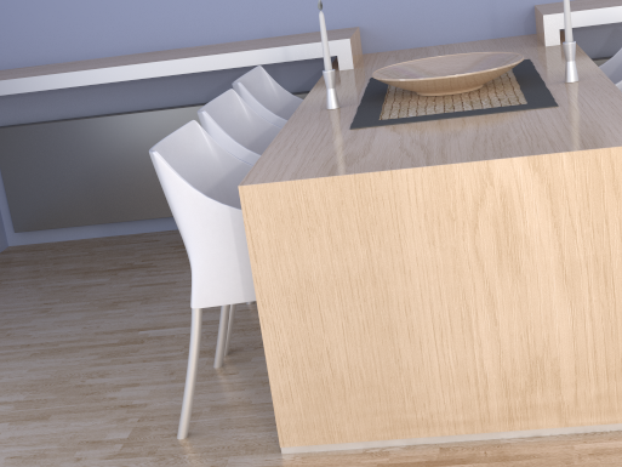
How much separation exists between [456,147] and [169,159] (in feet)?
2.75

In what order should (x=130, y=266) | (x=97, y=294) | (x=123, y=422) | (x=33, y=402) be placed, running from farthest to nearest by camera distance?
1. (x=130, y=266)
2. (x=97, y=294)
3. (x=33, y=402)
4. (x=123, y=422)

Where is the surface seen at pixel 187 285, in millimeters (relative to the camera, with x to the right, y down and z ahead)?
(-489, 207, 4268)

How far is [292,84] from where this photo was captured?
4.86 m

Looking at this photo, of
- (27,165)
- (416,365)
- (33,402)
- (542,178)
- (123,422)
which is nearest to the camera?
(542,178)

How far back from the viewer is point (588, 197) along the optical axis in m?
2.48

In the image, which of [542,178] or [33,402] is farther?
[33,402]

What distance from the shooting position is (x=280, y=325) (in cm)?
267

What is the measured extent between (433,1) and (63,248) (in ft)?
6.73

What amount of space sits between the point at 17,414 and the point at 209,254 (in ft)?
3.01

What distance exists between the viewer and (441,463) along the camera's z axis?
2609 millimetres

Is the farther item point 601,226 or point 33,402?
point 33,402

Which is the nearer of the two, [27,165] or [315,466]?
[315,466]

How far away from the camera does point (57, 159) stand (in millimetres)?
5018

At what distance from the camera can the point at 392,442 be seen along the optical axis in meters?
2.73

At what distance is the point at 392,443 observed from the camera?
2.73 m

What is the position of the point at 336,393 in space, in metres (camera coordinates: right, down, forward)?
(0.06, 0.40, 2.71)

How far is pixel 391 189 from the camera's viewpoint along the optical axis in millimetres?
2538

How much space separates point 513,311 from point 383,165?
0.47 meters

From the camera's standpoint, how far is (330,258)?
8.55 feet

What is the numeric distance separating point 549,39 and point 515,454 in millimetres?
2120

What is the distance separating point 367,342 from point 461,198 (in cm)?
43

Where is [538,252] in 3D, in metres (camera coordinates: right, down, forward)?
(0.54, 0.05, 2.54)
